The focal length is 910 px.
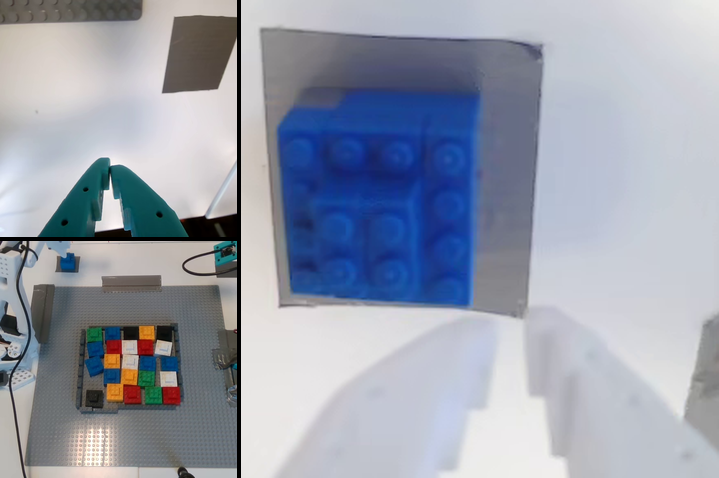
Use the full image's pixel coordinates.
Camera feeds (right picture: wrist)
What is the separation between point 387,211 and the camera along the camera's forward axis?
140mm

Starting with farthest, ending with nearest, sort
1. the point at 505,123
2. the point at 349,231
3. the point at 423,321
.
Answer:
the point at 423,321 > the point at 505,123 > the point at 349,231

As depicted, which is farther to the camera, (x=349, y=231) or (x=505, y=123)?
(x=505, y=123)

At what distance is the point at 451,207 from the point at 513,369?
0.05 m

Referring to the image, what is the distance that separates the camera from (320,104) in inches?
6.08

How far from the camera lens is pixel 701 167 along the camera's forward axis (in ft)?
0.53

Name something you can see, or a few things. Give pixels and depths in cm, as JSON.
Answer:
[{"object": "blue Lego brick", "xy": [377, 194], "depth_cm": 14.1}]

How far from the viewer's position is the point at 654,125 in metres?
0.16

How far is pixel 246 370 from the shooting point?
190 mm

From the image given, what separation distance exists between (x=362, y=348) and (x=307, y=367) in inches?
0.55

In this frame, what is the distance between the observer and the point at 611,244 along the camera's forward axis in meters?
0.17

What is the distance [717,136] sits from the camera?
6.27 inches

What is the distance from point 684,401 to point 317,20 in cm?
11.0

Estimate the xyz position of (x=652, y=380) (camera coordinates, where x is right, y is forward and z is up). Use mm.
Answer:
(37, 185, -31)

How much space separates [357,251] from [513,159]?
3.6cm

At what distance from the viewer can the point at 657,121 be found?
0.16 metres

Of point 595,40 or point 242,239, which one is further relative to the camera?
point 242,239

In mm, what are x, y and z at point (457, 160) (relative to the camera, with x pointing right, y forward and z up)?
(-4, 143, 12)
